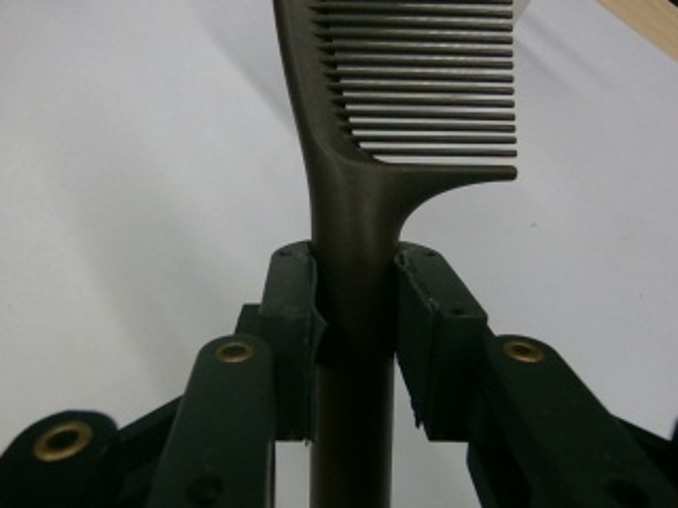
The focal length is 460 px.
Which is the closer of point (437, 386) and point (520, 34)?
point (437, 386)

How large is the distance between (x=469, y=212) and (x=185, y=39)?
0.630ft

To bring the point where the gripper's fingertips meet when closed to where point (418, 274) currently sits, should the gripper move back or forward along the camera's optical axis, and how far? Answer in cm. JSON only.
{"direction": "back", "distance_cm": 2.6}

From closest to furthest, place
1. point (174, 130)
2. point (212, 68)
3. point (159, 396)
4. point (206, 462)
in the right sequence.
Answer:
point (206, 462)
point (159, 396)
point (174, 130)
point (212, 68)

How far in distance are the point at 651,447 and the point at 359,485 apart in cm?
5.2

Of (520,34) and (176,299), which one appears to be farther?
(520,34)

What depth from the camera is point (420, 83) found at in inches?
3.70

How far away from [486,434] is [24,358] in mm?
187

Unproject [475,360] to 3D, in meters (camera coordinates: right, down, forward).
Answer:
(0.021, 0.017, 0.073)

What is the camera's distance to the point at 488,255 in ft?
0.768

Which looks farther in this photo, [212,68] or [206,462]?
[212,68]

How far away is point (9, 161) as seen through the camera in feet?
0.708

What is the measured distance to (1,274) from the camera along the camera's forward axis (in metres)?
0.192

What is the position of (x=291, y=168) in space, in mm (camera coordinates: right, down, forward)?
(-25, -45, 239)

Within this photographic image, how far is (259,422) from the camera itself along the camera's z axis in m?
0.055

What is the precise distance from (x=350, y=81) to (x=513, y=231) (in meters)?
0.175

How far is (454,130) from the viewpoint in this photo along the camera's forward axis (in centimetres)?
9.4

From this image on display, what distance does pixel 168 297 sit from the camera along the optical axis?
20.0 cm

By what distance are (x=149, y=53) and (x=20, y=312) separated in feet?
0.522

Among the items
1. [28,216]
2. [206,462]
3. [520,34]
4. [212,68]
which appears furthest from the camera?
[520,34]

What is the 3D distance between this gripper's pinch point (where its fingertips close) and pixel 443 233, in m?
0.134

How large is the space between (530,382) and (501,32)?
0.071 m

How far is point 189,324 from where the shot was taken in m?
0.196

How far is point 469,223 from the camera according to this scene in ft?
0.789

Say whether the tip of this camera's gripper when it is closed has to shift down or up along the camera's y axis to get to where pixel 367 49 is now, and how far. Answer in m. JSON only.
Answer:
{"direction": "up", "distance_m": 0.048}

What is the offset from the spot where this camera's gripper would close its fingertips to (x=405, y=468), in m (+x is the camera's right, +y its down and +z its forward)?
(0.024, 0.080, 0.073)

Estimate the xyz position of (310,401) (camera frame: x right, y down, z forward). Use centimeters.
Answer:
(-0.5, 2.4, 7.6)
